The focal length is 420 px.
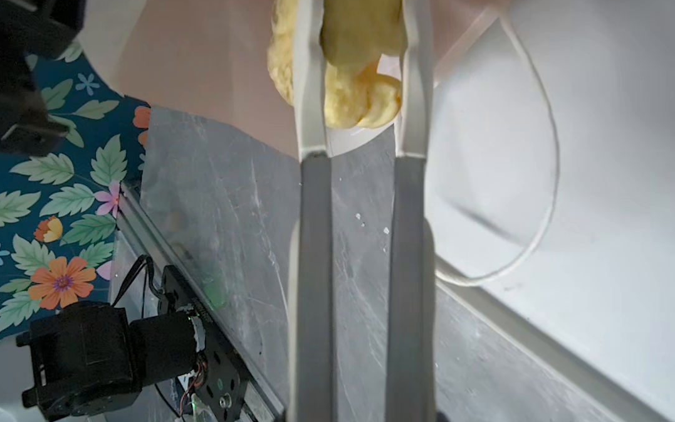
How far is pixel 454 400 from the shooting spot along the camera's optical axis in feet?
0.808

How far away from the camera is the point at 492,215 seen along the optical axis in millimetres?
219

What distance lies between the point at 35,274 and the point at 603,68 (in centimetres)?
77.3

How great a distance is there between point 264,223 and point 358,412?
0.168m

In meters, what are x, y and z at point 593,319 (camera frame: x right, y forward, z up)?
(0.115, 0.186, -0.045)

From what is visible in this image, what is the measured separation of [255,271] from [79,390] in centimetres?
16.6

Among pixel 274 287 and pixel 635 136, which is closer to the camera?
pixel 635 136

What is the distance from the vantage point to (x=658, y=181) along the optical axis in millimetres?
165

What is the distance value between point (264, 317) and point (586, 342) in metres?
0.272

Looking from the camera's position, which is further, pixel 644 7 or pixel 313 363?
pixel 644 7

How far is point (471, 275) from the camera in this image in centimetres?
23.1

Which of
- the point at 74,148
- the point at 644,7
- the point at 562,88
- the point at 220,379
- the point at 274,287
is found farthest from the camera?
the point at 74,148

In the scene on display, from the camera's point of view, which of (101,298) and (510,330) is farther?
(101,298)

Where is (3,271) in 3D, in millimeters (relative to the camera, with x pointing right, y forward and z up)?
(-485, 643, -82)

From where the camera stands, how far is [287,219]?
361 mm

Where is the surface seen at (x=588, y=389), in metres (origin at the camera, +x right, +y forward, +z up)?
(0.109, 0.181, -0.072)

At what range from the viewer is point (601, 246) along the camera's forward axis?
0.596ft

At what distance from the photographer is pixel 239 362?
1.379 feet

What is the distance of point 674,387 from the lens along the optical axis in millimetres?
165

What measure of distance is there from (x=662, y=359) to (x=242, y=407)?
361 millimetres

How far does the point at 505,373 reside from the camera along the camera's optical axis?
221mm

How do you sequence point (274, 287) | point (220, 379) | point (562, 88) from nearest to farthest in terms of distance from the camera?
point (562, 88)
point (274, 287)
point (220, 379)

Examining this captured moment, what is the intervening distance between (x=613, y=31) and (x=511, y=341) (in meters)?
0.139
